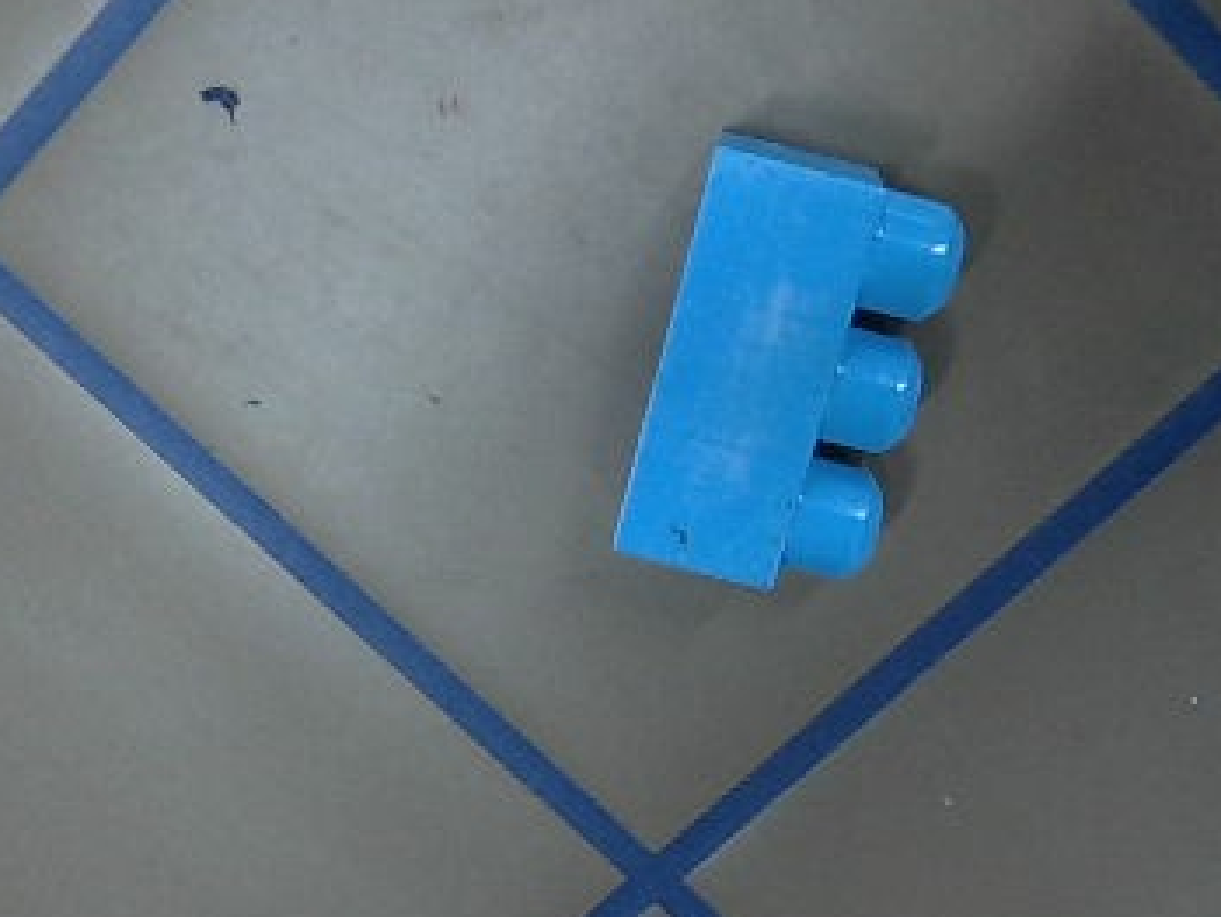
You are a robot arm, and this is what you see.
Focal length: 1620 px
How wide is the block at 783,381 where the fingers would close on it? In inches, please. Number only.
2.2
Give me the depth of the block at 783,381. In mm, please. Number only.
350
